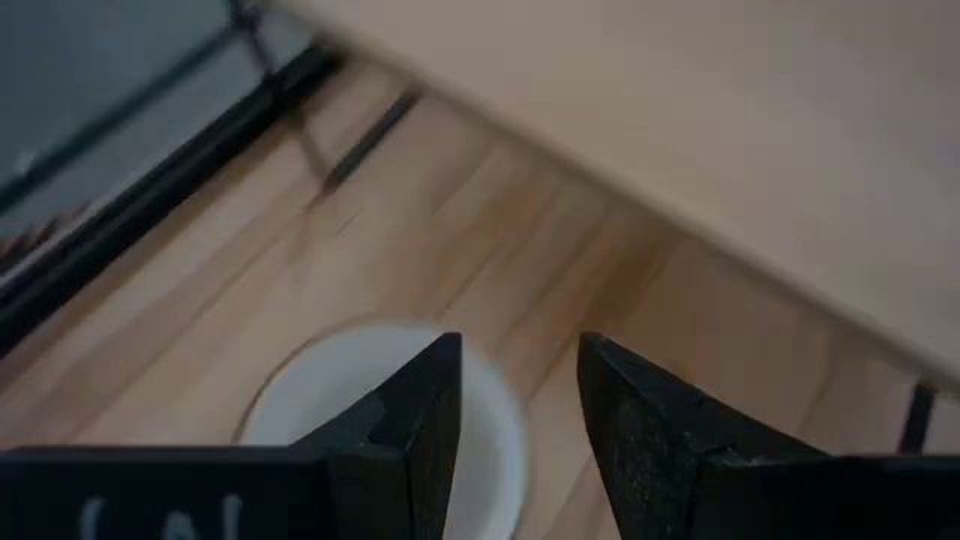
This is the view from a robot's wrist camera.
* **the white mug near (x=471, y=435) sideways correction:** left 1.7 centimeters
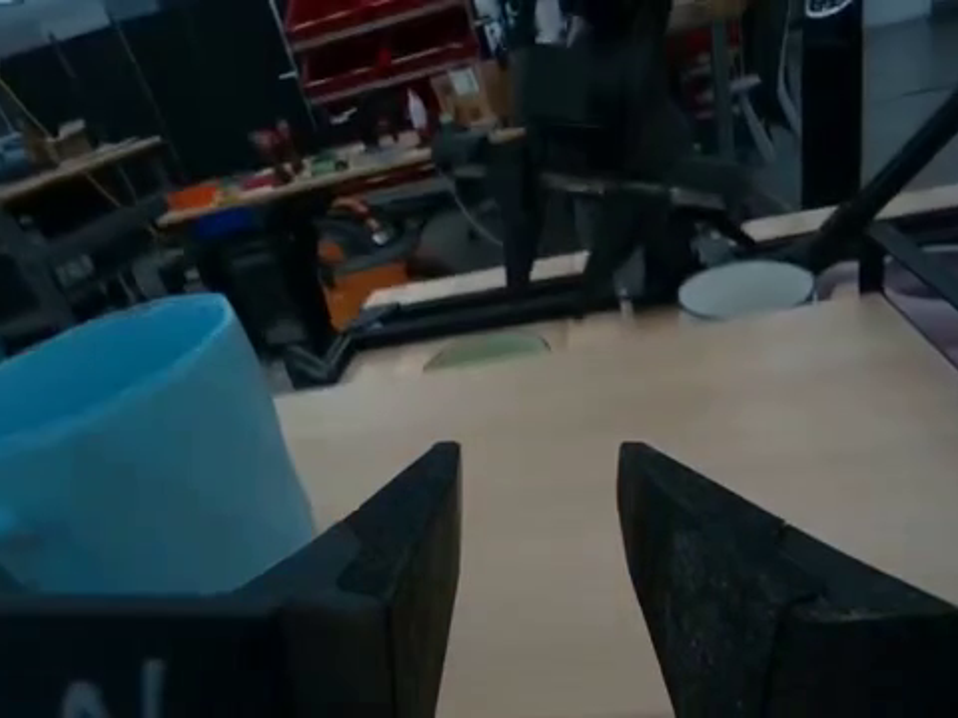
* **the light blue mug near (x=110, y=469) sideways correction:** left 10.2 centimeters
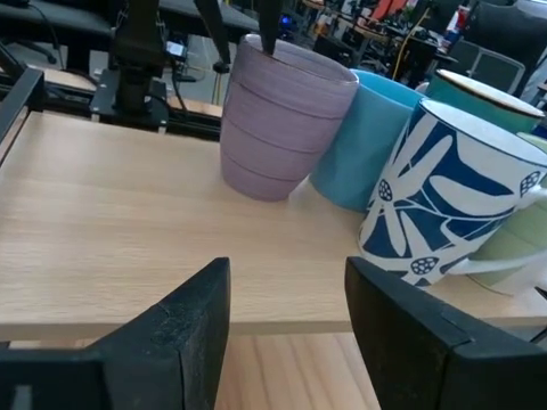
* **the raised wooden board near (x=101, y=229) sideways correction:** left 9.9 centimeters
